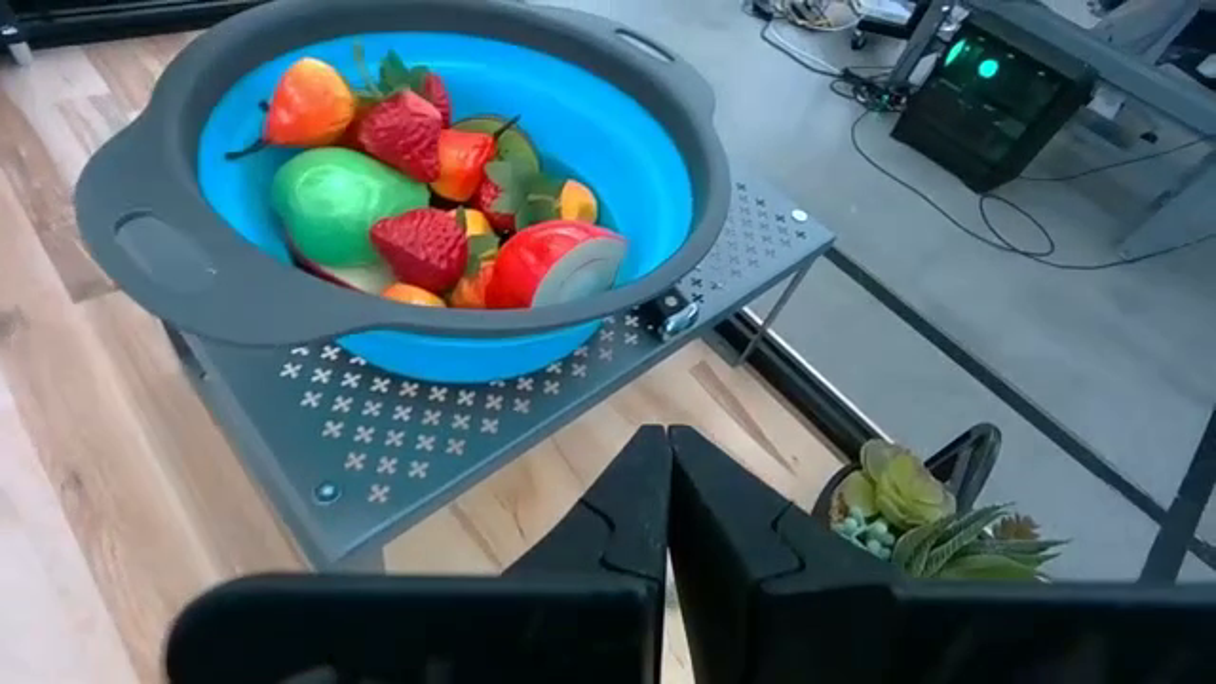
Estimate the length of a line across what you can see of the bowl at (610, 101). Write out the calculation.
True size ≈ 20.5 cm
Edges: (76, 190), (728, 190)
Apparent size = 728 - 76 = 652 px
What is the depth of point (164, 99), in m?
0.196
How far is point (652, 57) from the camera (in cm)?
28.1
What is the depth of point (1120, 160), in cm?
304.4
